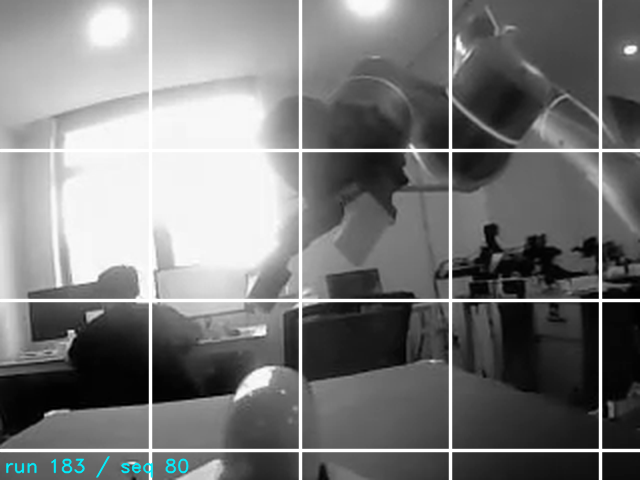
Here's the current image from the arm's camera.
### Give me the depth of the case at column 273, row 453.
0.3 ft

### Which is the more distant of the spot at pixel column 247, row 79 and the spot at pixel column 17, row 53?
the spot at pixel column 247, row 79

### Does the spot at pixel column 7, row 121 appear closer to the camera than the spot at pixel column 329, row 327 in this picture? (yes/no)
no

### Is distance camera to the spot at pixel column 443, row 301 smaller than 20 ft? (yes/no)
yes

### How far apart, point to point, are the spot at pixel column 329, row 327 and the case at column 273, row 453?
3.8 ft

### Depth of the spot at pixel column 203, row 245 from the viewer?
8.9 ft

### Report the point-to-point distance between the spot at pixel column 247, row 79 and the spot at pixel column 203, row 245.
4.1 ft

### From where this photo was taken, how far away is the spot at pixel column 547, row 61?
9.3 ft

